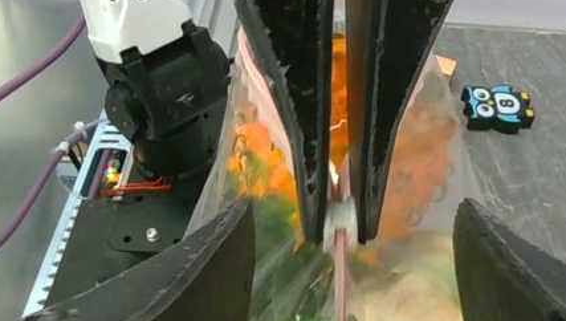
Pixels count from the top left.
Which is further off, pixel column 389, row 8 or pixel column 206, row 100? Pixel column 206, row 100
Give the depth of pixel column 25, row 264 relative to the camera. 48.3cm
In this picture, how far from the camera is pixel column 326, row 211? 15.5cm
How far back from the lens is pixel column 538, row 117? 57.5cm
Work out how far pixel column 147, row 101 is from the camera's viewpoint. 41.9cm
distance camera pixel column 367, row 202 14.9cm
